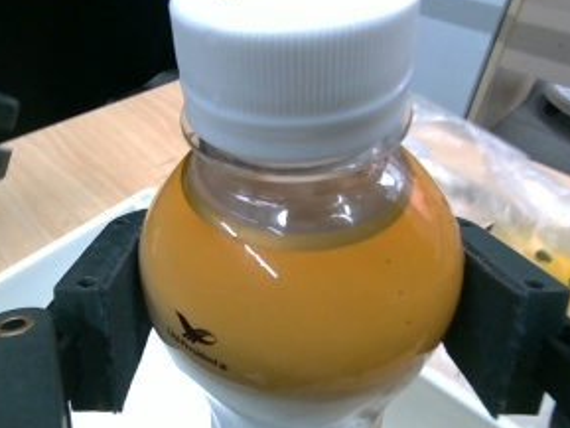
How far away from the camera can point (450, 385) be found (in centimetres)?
17.8

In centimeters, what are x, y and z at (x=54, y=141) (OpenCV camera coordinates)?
(-25.3, -8.0, 44.8)

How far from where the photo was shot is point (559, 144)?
1.630 meters

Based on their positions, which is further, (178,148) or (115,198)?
(178,148)

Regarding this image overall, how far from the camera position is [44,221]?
35.6cm

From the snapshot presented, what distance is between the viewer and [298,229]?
6.6 cm

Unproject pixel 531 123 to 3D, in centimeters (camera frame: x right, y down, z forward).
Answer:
(94.9, -35.2, 173.1)

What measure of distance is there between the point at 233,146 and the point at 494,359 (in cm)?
6.0

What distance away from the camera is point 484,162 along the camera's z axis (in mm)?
314

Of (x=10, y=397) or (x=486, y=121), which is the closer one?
(x=10, y=397)

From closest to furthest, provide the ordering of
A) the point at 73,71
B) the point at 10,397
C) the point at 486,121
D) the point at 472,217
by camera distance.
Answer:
the point at 10,397 < the point at 472,217 < the point at 73,71 < the point at 486,121

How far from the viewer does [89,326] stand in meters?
0.068

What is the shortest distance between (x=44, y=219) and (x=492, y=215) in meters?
0.351

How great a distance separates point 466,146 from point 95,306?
31.8 centimetres

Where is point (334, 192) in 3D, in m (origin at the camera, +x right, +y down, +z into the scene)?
(0.007, -0.003, 0.066)

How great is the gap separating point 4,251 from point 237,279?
344 millimetres

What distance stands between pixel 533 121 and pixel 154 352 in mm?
1857

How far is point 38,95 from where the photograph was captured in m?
1.147

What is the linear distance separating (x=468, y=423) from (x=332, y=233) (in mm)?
148

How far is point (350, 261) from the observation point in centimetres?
6.6

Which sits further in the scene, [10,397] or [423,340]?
[423,340]

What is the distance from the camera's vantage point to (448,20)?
1331mm

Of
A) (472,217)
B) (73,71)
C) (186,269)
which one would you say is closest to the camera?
(186,269)
